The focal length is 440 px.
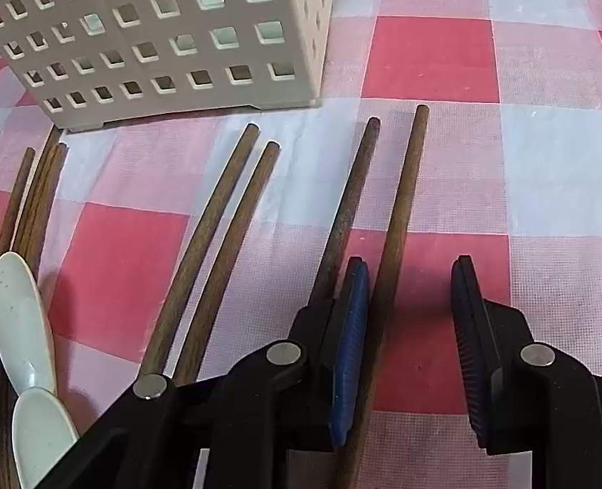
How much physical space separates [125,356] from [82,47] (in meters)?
0.12

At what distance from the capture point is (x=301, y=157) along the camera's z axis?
162 mm

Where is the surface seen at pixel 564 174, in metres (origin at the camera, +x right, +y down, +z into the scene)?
(0.092, -0.023, 0.133)

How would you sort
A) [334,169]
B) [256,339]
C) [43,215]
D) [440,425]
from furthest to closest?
1. [43,215]
2. [334,169]
3. [256,339]
4. [440,425]

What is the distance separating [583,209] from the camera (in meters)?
0.13

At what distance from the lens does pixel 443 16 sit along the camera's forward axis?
0.18 m

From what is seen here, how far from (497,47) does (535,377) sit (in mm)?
155

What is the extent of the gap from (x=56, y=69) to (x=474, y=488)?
0.709 ft

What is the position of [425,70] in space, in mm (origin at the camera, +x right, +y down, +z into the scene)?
(50, -72, 168)

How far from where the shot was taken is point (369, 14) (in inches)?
7.55

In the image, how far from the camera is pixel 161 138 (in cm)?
18.3

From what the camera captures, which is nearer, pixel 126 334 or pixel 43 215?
pixel 126 334

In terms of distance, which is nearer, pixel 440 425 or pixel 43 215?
pixel 440 425

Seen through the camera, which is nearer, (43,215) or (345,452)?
(345,452)

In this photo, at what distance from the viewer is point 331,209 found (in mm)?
149

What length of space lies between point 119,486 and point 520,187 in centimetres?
14.2

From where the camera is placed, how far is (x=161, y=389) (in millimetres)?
78

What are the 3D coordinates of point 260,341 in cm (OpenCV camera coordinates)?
(-1.3, 3.0, 13.5)

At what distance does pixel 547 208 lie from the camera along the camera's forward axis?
130mm

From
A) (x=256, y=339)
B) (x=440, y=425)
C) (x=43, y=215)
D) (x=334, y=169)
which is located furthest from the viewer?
(x=43, y=215)

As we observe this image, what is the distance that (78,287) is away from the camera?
0.16 m

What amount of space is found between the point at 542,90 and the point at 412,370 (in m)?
0.12
